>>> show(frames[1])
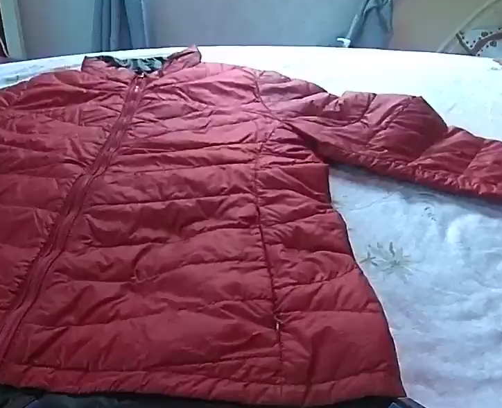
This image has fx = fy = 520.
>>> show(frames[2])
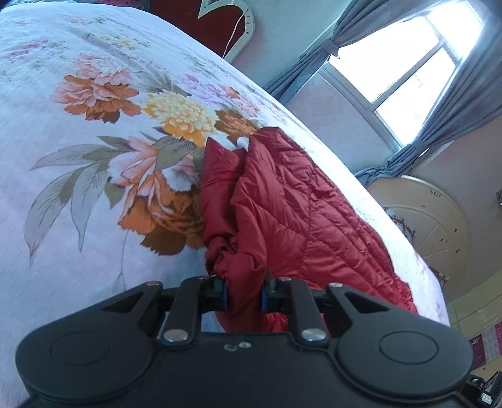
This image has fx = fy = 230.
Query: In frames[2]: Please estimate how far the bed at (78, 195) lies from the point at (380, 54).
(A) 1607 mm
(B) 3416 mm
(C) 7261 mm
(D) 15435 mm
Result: A
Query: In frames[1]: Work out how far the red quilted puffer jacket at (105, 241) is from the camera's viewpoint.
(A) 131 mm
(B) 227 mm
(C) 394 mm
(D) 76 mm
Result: C
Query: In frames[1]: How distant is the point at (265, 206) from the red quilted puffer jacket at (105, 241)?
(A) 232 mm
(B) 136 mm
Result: B
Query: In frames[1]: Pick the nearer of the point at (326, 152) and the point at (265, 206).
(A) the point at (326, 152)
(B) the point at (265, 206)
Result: B
